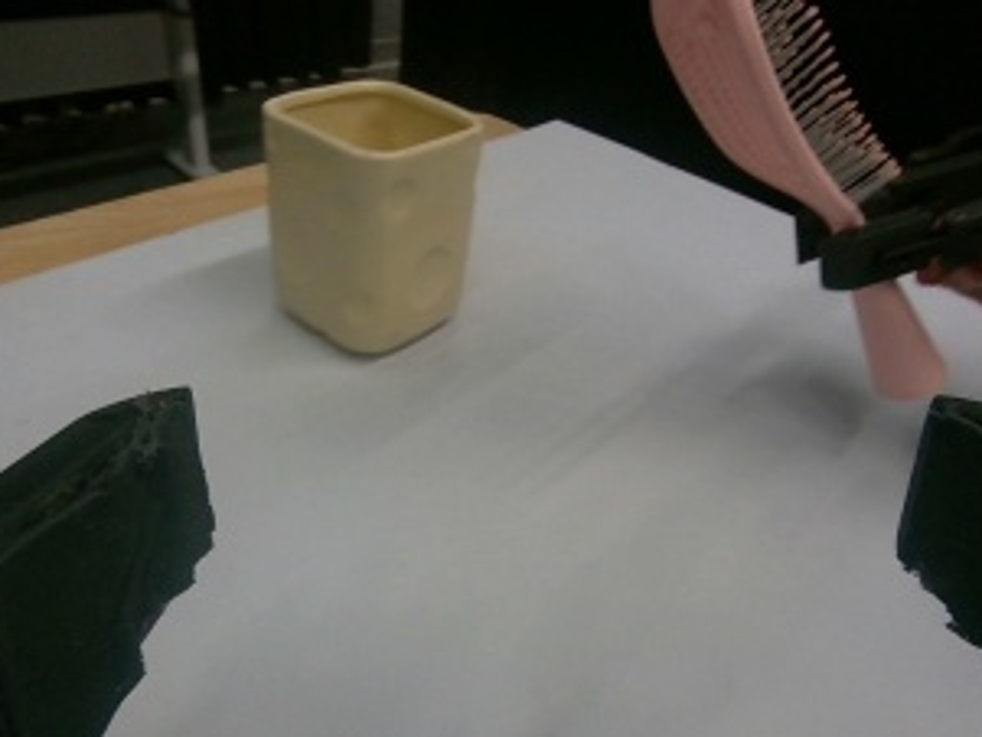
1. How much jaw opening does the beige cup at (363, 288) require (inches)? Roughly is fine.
Approximately 4 in.
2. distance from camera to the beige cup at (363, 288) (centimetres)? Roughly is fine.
33 cm.
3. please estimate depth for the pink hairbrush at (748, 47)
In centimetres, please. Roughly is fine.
Roughly 23 cm.
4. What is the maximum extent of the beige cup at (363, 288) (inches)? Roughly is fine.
Around 5 in, longest side.
